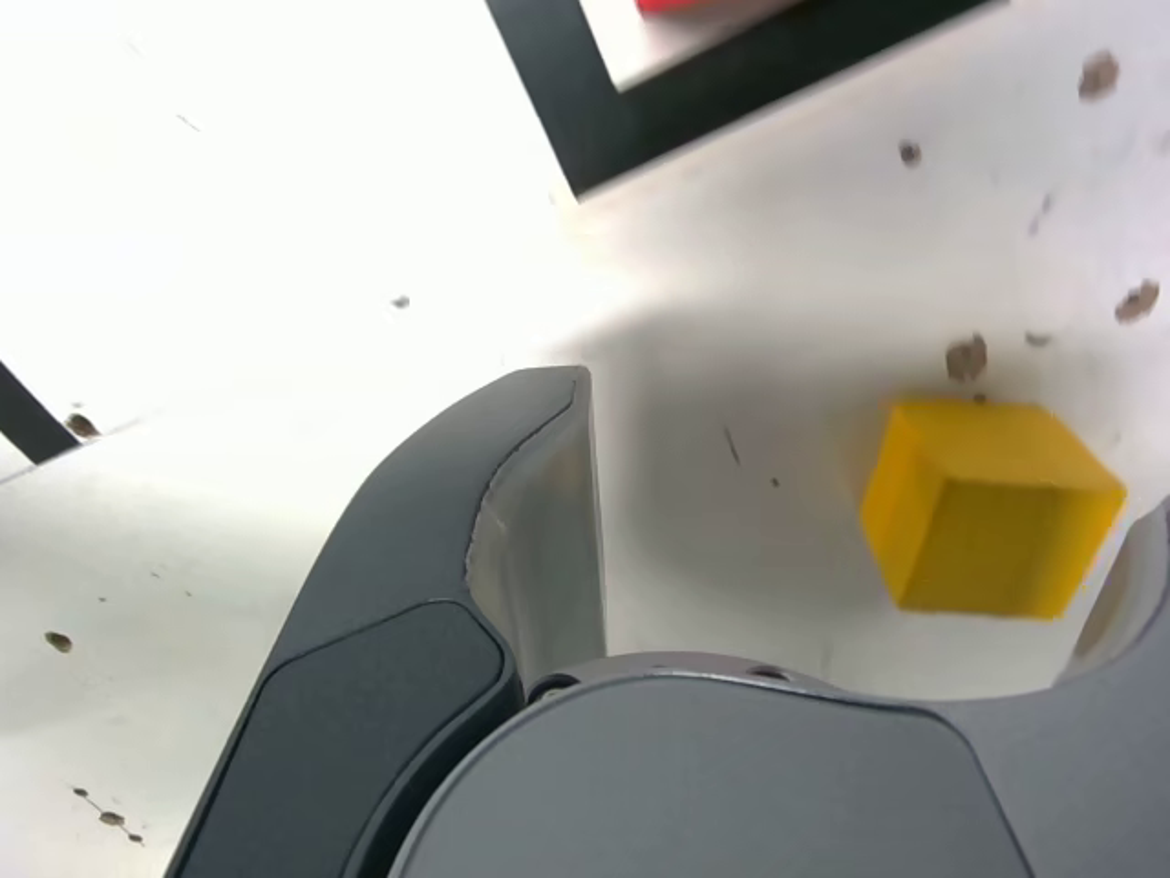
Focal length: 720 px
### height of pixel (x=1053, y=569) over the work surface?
approximately 41 millimeters

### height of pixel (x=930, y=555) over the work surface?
approximately 40 millimeters

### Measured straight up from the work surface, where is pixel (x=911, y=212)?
approximately 0 millimeters

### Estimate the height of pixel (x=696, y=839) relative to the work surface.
approximately 145 millimeters

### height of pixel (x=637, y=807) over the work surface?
approximately 142 millimeters

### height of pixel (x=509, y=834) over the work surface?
approximately 144 millimeters

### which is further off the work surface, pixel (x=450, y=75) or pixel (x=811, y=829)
pixel (x=811, y=829)

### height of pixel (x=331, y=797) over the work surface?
approximately 140 millimeters

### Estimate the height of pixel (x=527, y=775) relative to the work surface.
approximately 140 millimeters

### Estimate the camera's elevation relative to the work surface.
approximately 174 millimeters

